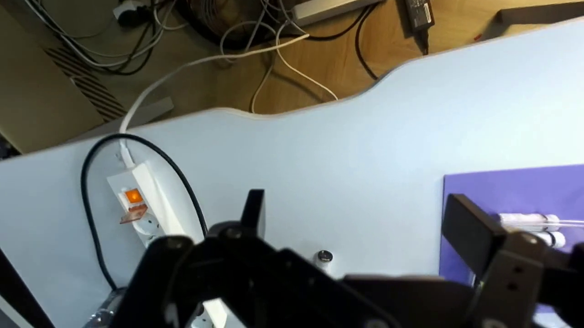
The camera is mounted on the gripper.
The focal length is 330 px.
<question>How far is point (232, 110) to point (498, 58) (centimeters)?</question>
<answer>It's about 34 centimeters.</answer>
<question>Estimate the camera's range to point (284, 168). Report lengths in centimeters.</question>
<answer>That's 49 centimeters.</answer>
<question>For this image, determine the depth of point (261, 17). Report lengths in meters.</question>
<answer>Roughly 1.04 meters.</answer>
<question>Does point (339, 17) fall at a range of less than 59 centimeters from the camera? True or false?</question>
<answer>False</answer>
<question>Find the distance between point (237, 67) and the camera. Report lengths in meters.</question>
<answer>Depth: 1.13 meters.</answer>
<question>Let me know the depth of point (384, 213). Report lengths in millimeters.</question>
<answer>Approximately 498 millimeters.</answer>
